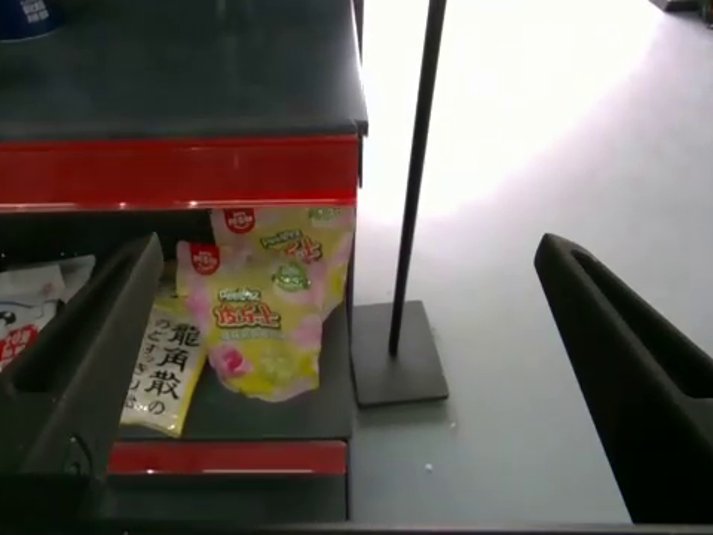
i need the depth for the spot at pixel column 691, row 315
Depth: 1.33 m.
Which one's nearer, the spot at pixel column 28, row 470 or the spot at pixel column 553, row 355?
the spot at pixel column 28, row 470
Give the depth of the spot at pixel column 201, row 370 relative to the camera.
Around 0.62 m.
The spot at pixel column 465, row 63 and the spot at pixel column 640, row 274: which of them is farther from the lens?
My answer is the spot at pixel column 465, row 63.
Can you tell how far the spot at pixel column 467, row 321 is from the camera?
The spot at pixel column 467, row 321 sits about 1.28 m away.
